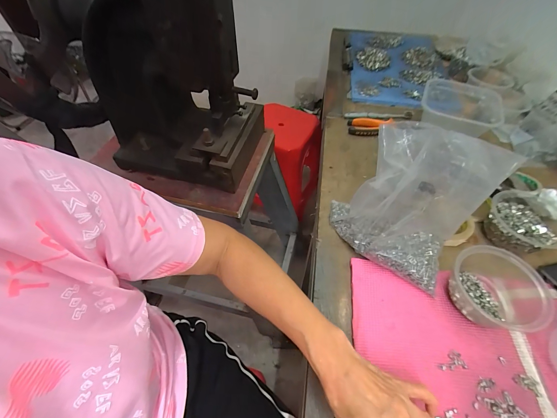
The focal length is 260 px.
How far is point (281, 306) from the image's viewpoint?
0.315 metres

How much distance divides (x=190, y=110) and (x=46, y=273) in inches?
16.95

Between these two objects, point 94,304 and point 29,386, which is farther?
point 94,304

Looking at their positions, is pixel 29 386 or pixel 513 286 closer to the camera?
pixel 29 386

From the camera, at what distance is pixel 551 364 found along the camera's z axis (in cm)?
34.3

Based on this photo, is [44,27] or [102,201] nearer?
[102,201]

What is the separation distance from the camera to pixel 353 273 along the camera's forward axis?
1.369ft

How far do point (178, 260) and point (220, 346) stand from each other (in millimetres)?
282

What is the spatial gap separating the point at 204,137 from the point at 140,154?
18.1cm

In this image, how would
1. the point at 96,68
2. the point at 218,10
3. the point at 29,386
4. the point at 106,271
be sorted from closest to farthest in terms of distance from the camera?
the point at 29,386 < the point at 106,271 < the point at 218,10 < the point at 96,68

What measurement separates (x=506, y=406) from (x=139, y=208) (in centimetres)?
47.5

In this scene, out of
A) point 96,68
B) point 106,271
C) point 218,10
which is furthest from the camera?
point 96,68

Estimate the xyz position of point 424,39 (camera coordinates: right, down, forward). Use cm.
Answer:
(52.8, -61.0, 93.8)

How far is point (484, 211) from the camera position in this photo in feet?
1.525

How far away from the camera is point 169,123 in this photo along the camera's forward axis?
562mm

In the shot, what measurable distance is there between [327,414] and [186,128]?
559 mm

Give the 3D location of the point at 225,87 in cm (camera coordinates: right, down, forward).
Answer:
(-9.8, -22.7, 48.7)

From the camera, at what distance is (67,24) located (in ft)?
1.446

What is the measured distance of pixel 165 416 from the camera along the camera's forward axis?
1.154ft

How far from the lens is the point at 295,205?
122.0cm

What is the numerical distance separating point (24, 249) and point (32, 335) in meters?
0.058

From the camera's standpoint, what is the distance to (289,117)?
1.078 metres

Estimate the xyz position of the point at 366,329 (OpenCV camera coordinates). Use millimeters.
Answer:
(124, 170, 367)
